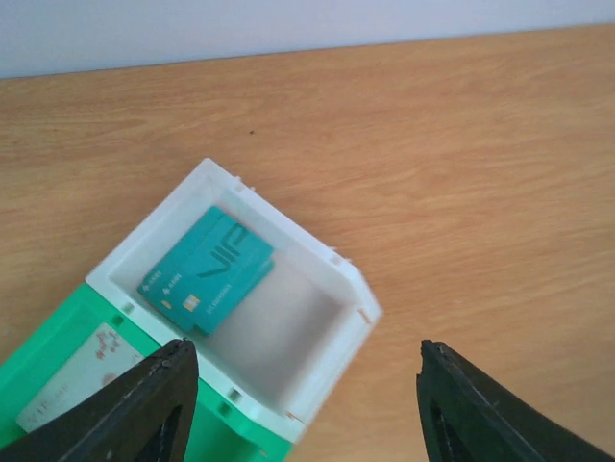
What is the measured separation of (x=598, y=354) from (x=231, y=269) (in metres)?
0.347

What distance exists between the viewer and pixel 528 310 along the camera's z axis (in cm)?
35.4

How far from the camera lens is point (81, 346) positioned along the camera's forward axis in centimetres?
28.0

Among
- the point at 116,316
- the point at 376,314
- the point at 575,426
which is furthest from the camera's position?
the point at 575,426

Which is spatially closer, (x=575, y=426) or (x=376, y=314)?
(x=376, y=314)

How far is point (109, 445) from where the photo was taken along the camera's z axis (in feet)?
0.199

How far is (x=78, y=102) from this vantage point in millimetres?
371

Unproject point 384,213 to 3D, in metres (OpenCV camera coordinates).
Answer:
(0.079, -0.015, 0.370)

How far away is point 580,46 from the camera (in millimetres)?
469

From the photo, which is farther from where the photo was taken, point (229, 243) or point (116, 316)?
point (229, 243)

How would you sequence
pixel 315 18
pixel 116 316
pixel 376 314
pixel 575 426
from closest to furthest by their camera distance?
pixel 116 316
pixel 376 314
pixel 575 426
pixel 315 18

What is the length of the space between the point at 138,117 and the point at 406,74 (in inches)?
11.56

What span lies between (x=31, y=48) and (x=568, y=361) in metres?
0.574

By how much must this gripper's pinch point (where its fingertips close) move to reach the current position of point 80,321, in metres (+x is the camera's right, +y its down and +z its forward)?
(-0.153, 0.030, 0.158)

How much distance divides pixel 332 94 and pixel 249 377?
29.4 cm

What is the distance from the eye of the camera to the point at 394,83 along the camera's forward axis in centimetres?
41.9

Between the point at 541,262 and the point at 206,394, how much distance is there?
0.335m

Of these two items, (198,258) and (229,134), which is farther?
(229,134)

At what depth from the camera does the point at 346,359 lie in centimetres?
29.1

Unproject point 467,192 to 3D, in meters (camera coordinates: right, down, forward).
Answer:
(0.168, -0.037, 0.387)

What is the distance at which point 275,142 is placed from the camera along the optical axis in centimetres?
38.0

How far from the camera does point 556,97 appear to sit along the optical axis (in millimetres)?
439

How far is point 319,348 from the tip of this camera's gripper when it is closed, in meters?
0.219

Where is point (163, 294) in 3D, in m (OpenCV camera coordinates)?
(-0.110, 0.052, 0.295)

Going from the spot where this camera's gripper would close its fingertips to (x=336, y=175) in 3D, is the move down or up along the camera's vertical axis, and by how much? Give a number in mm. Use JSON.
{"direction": "up", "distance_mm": 86}

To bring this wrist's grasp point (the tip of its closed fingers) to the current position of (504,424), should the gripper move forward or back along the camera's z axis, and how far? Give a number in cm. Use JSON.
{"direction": "back", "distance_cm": 3.6}

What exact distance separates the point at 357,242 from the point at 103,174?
24.8 cm
